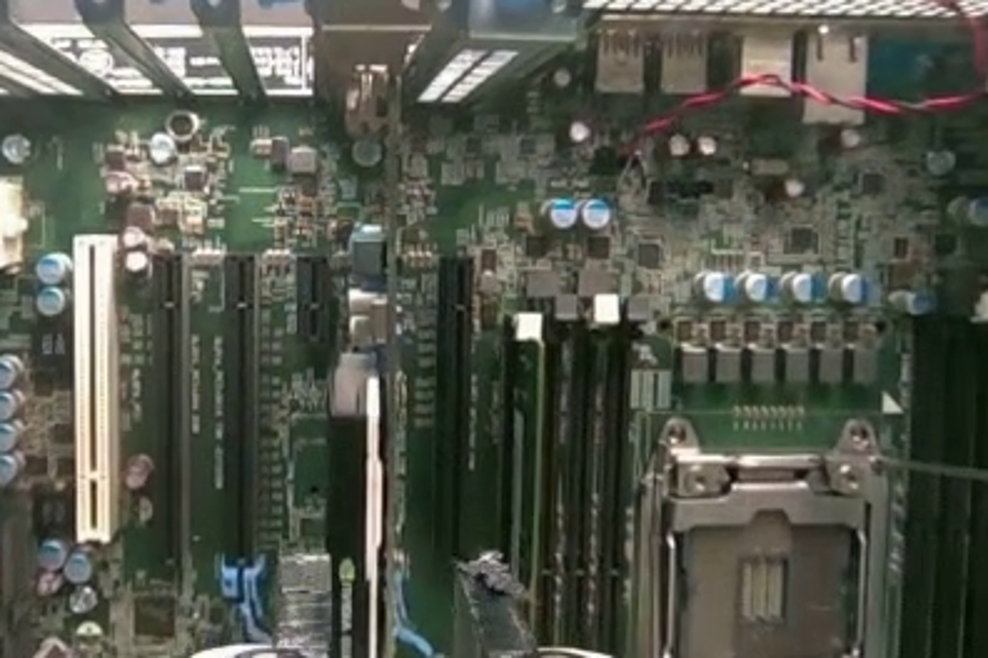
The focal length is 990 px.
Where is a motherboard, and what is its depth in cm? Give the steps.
Position in the image: (570, 335)
Edges: (30, 506), (916, 392)
Span in pixels = sqrt((916 - 30)^2 + (506 - 392)^2) = 893 px
True span: about 26.6 cm
Distance = focal length * true span / span in pixels = 990 * 26.6 / 893 = 29.5 cm
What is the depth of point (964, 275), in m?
0.290
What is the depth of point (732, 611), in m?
0.294
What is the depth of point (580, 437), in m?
0.287
